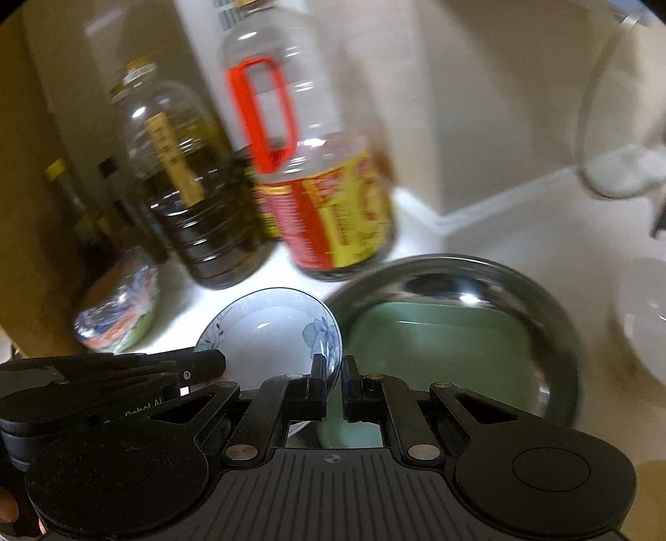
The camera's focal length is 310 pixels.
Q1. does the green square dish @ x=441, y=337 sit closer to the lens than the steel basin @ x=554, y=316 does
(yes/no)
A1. no

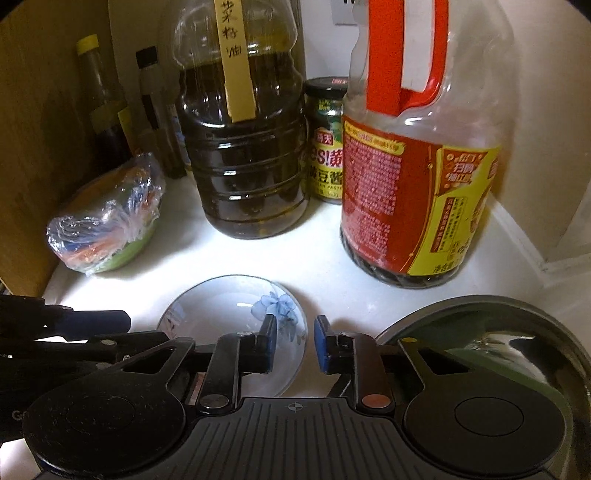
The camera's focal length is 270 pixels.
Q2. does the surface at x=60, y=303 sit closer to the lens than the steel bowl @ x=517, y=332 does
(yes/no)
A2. no

